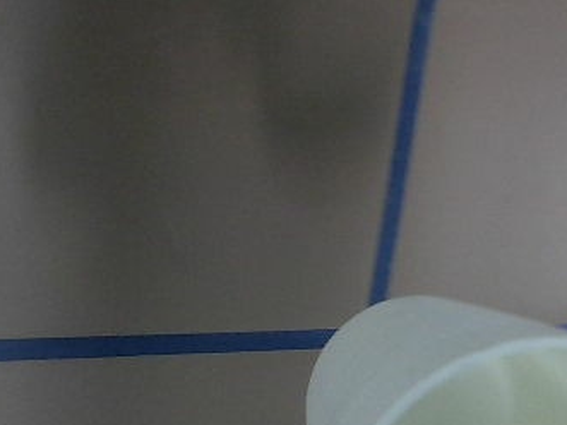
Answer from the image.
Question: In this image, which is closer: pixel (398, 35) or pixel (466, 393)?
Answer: Pixel (466, 393).

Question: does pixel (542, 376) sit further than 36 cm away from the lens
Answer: Nope.

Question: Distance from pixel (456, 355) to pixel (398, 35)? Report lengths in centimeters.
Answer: Around 20.9 cm.

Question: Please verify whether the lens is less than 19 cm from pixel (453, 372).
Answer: Yep.

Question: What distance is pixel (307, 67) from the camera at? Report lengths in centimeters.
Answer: Around 32.5 cm.

